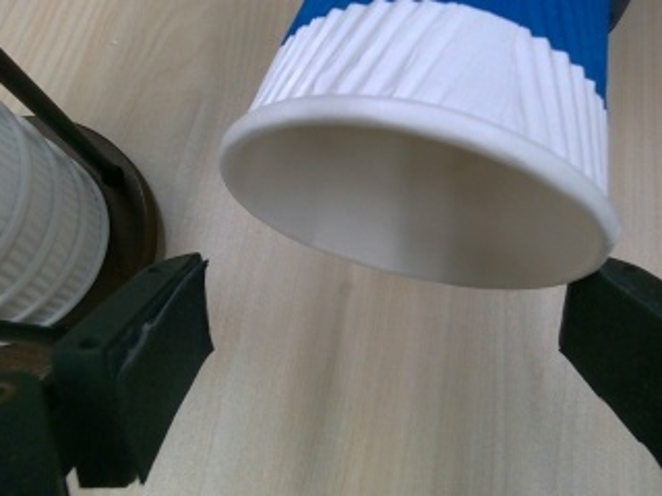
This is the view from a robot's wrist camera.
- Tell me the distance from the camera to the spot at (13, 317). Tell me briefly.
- Roughly 14.4 centimeters from the viewpoint.
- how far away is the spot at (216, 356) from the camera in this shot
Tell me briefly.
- Maybe 17.3 centimeters.
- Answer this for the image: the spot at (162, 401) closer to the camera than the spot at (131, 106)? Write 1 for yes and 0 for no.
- 1
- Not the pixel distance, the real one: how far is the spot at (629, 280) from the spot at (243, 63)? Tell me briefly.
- It's about 19.0 centimeters.
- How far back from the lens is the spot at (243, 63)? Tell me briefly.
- 21.3 centimeters.
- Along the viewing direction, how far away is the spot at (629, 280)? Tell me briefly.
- Approximately 7.5 centimeters.
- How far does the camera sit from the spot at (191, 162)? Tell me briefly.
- About 19.7 centimeters from the camera.
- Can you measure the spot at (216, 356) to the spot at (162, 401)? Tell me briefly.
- It's about 10.0 centimeters.
